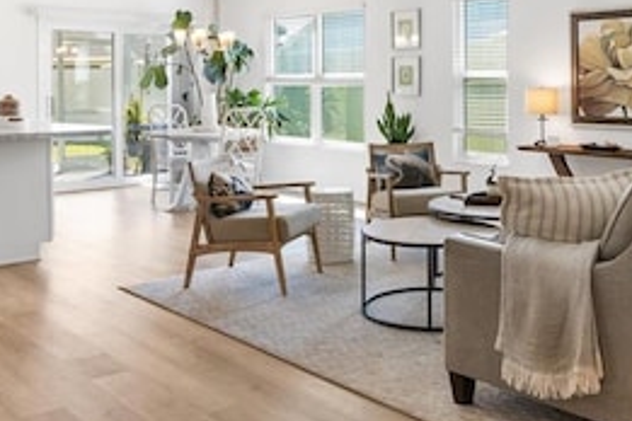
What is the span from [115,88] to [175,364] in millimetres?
6416

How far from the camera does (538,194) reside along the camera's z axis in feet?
9.09

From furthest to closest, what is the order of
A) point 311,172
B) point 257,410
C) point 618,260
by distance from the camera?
1. point 311,172
2. point 257,410
3. point 618,260

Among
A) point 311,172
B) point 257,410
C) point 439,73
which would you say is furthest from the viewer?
point 311,172

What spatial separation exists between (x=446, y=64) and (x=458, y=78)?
0.60ft

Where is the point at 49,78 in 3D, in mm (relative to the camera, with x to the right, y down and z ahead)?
(-2886, -1468, 8983)

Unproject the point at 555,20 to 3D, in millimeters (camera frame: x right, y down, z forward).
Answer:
(1939, -1530, 6254)

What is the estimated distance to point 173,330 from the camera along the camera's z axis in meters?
4.19

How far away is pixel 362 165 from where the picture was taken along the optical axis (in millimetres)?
8364

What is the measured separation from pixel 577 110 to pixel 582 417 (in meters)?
3.85

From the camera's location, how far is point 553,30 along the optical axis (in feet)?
20.6

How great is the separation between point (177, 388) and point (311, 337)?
778 millimetres

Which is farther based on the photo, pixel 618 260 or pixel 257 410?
pixel 257 410

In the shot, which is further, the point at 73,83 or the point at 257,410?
the point at 73,83

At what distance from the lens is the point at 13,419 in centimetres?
319

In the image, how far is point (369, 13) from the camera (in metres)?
7.97

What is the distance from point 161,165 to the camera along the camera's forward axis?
31.9 feet

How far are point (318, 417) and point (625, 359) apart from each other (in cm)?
115

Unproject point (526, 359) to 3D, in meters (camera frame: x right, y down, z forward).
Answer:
(0.71, 0.49, 2.76)

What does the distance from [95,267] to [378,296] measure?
205cm

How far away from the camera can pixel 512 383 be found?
9.33 ft

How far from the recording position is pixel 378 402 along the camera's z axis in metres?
3.23

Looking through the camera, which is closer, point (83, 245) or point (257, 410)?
point (257, 410)
